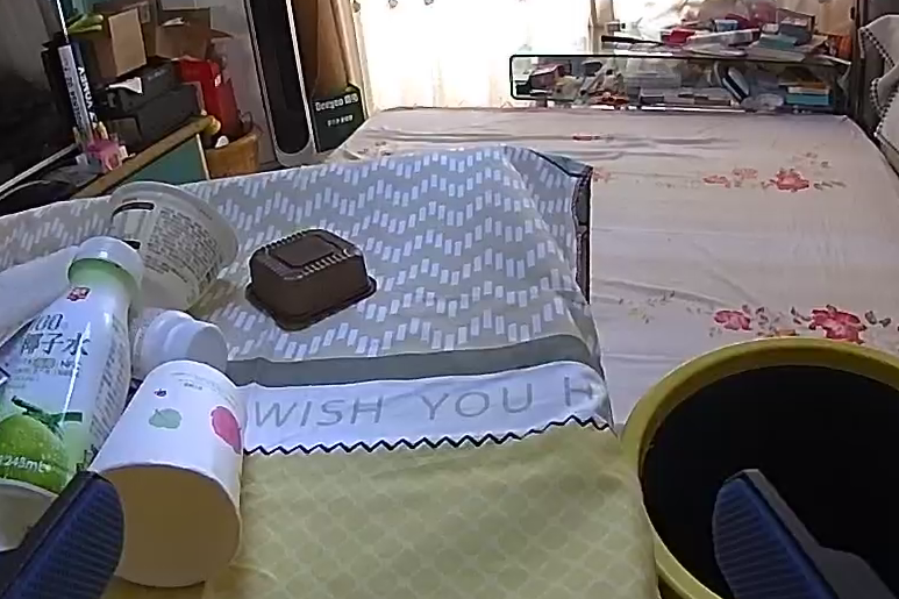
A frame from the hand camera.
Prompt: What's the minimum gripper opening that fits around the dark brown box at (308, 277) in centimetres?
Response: 7.6

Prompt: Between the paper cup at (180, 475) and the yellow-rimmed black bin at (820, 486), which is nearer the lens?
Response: paper cup

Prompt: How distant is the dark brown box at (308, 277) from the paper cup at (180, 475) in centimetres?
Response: 19.8

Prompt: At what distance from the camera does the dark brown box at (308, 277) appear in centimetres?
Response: 42.0

